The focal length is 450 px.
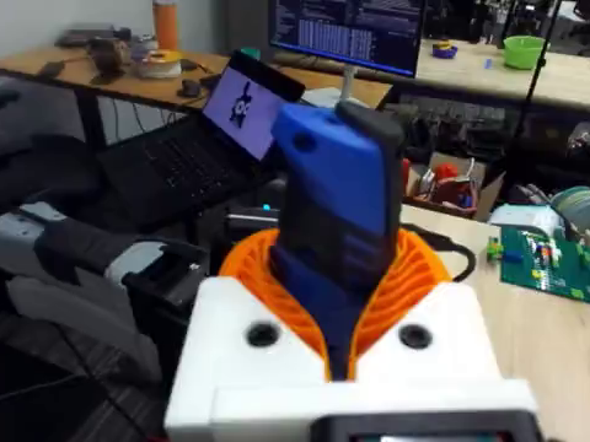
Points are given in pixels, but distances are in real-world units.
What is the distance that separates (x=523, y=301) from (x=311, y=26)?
1.182 m

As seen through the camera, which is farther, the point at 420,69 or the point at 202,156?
the point at 420,69

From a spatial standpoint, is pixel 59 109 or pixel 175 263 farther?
pixel 59 109

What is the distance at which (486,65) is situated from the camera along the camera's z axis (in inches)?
86.10

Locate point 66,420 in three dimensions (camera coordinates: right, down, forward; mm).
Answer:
(-695, 612, 1434)

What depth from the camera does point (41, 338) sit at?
1.710m

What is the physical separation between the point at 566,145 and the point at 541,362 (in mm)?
2139

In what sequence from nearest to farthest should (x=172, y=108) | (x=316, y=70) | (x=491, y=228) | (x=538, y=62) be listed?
1. (x=491, y=228)
2. (x=172, y=108)
3. (x=538, y=62)
4. (x=316, y=70)

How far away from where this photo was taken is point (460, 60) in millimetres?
2249

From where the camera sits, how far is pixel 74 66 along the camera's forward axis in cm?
181.0

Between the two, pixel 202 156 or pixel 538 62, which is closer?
pixel 202 156

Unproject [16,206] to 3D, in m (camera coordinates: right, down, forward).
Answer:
(-0.285, -0.015, 0.482)

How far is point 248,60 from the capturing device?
39.74 inches

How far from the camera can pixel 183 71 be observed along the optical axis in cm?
182.1

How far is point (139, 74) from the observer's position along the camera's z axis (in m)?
1.756

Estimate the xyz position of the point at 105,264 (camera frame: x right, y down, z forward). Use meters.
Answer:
(-0.167, 0.039, 0.411)

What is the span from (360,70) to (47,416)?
172.0 cm

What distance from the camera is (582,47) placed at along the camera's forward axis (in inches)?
211.34

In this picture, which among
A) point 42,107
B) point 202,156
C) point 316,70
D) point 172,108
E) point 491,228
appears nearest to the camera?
point 491,228

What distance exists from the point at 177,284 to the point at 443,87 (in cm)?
182.4

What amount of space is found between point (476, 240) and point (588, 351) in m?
0.264

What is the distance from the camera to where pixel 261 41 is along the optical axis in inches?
115.95

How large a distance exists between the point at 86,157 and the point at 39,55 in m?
0.520
